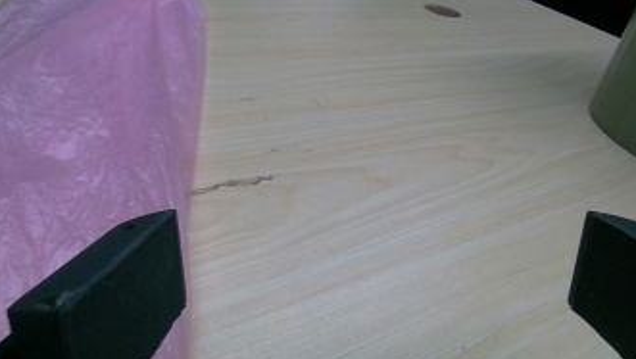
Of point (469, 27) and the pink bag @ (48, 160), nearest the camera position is the pink bag @ (48, 160).
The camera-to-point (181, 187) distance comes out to 198 millimetres.
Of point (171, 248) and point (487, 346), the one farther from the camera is point (487, 346).
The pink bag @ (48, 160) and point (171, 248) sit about 137 millimetres from each other.
